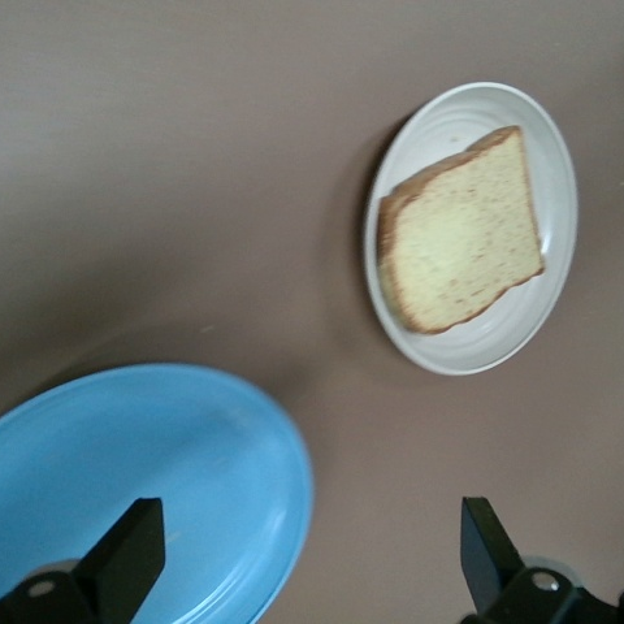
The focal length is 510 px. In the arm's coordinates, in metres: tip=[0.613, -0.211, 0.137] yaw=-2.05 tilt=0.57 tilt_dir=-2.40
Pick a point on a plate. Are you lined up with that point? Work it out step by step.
Plate: pixel (467, 111)
Going straight down, the gripper lands at: (202, 378)
Offset right in the image ≈ 0.198 m
Offset up in the image ≈ 0.146 m
Image right, in the arm's axes = (cos(yaw), sin(yaw)) = (cos(-2.05), sin(-2.05)) = (-0.461, -0.887)
Image up, in the arm's axes = (-sin(yaw), cos(yaw)) = (0.887, -0.461)
Move = offset right × image right + offset up × image up = 0.198 × (-0.461, -0.887) + 0.146 × (0.887, -0.461) = (0.038, -0.243) m
New position = tip + move = (0.613, -0.211) + (0.038, -0.243) = (0.651, -0.454) m
Distance to move = √(0.038² + (-0.243)²) = 0.246 m
Lined up (within 0.02 m)? 0.246 ≥ 0.02, so no
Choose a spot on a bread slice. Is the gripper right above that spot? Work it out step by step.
Bread slice: pixel (459, 241)
Going straight down, the gripper lands at: (202, 378)
Offset right in the image ≈ 0.186 m
Offset up in the image ≈ 0.059 m
Image right, in the arm's axes = (cos(yaw), sin(yaw)) = (cos(-2.05), sin(-2.05)) = (-0.461, -0.887)
Image up, in the arm's axes = (-sin(yaw), cos(yaw)) = (0.887, -0.461)
Move = offset right × image right + offset up × image up = 0.186 × (-0.461, -0.887) + 0.059 × (0.887, -0.461) = (-0.033, -0.192) m
New position = tip + move = (0.613, -0.211) + (-0.033, -0.192) = (0.580, -0.403) m
Distance to move = √((-0.033)² + (-0.192)²) = 0.195 m
Lined up (within 0.02 m)? 0.195 ≥ 0.02, so no
